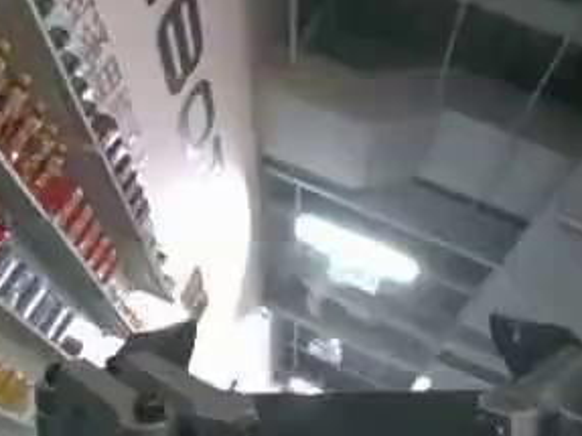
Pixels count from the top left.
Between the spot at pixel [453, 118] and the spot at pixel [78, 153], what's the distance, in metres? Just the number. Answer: 2.80
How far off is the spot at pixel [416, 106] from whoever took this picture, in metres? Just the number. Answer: 4.80
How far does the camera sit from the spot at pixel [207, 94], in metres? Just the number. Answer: 4.49
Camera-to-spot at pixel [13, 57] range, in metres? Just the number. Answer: 2.02
